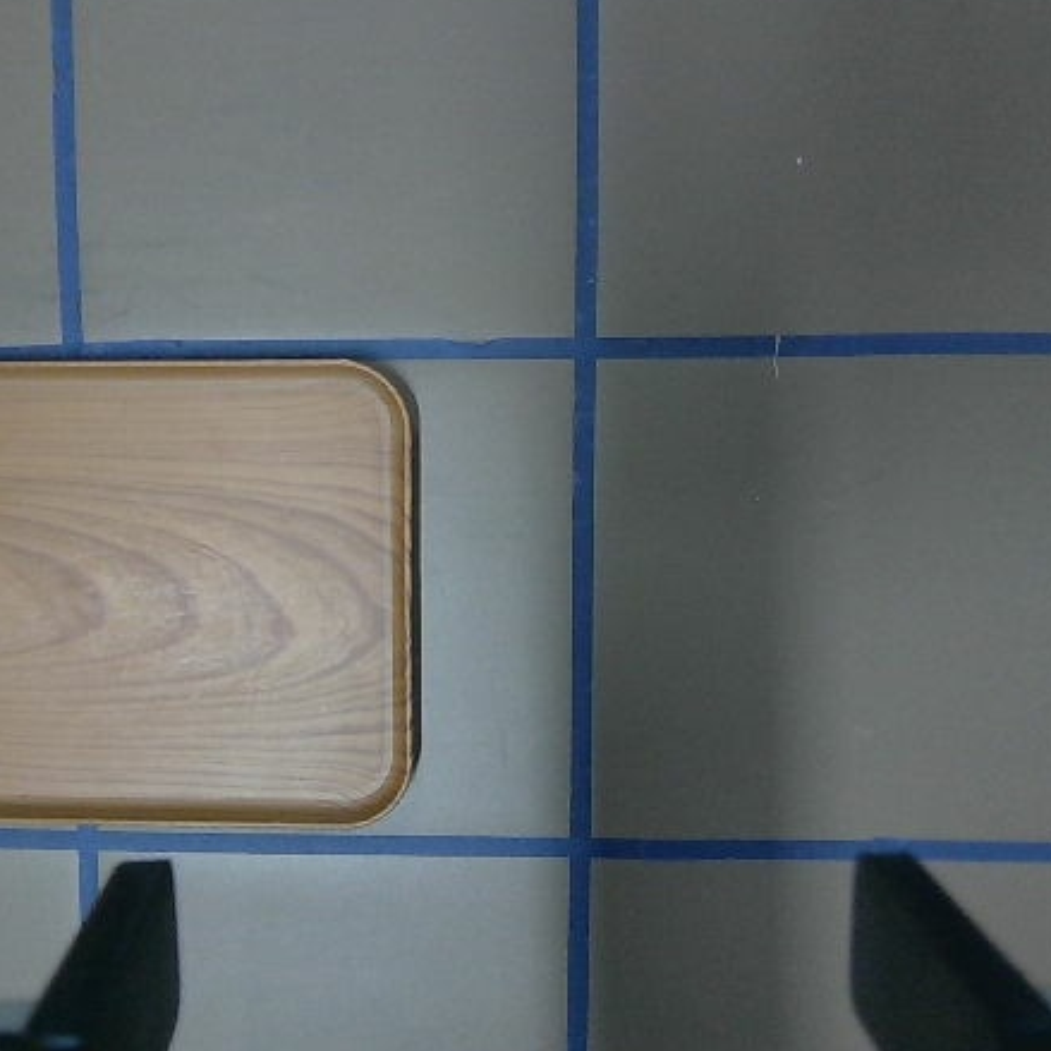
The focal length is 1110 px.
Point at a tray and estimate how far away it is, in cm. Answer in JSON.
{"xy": [92, 590], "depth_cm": 53.5}
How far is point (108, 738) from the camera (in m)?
0.541
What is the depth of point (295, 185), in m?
0.515
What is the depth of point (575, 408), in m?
0.517
